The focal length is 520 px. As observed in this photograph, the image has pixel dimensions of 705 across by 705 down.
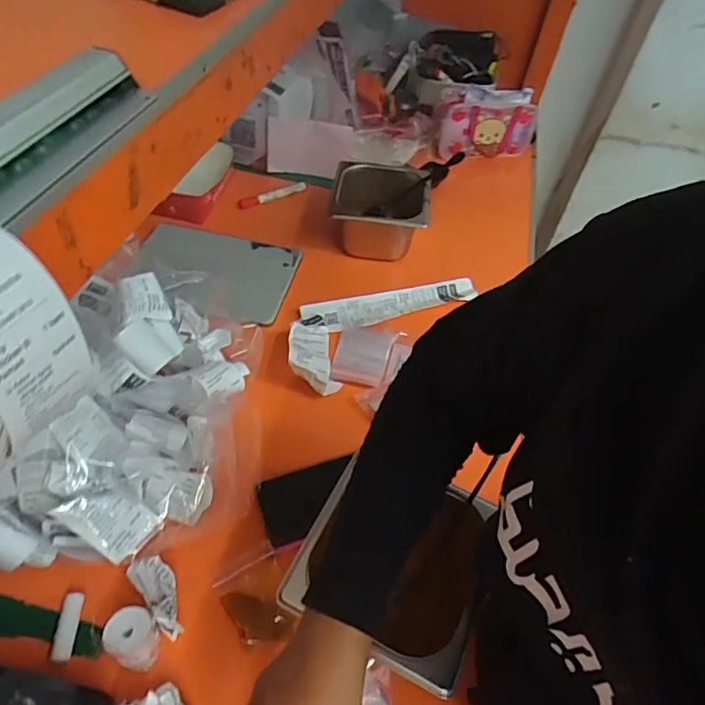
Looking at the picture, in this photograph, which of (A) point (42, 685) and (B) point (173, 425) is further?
(B) point (173, 425)

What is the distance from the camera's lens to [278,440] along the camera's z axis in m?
0.65

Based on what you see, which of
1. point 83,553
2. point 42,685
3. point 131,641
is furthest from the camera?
point 83,553

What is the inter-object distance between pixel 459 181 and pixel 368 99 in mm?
285

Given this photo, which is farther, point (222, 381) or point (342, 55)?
point (342, 55)

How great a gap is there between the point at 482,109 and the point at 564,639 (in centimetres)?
108.7

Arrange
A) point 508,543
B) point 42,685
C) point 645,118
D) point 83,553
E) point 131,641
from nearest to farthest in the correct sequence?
point 508,543
point 42,685
point 131,641
point 83,553
point 645,118

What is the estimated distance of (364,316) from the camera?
32.70 inches

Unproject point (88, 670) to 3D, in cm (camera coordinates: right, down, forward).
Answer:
(-24.6, 29.6, 48.8)

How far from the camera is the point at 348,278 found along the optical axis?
1.43 m

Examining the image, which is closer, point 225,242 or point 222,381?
point 222,381

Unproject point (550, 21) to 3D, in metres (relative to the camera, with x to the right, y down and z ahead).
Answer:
(0.442, -0.740, 1.170)

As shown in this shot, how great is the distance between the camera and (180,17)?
46.2 centimetres

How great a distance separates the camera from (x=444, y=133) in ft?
3.75

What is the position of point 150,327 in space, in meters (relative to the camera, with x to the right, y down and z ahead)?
(-0.234, -0.029, 0.606)

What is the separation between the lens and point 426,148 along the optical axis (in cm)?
112.3

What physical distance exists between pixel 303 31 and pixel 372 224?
0.969ft

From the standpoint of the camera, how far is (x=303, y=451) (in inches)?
25.45

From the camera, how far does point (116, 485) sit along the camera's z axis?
519mm

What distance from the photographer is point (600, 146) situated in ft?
4.61

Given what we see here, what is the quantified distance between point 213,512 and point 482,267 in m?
1.20

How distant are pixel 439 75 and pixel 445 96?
0.12 m

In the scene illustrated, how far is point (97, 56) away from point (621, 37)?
143.8cm
